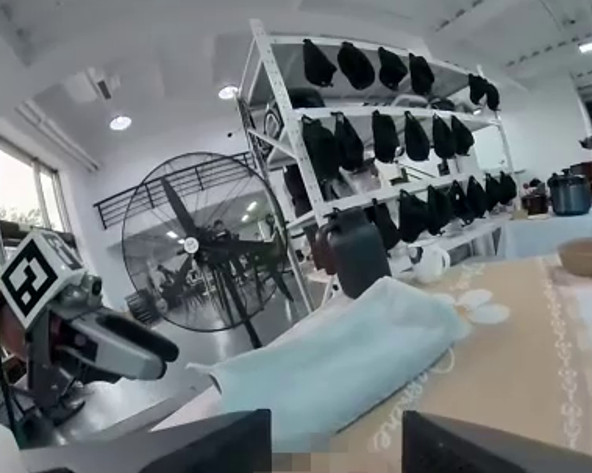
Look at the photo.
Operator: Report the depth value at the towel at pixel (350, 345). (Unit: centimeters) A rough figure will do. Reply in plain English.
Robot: The depth of the towel at pixel (350, 345) is 29 centimeters.
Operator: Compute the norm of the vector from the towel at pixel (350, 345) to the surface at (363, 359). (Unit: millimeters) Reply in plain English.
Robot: The distance from the towel at pixel (350, 345) to the surface at (363, 359) is 38 millimeters.
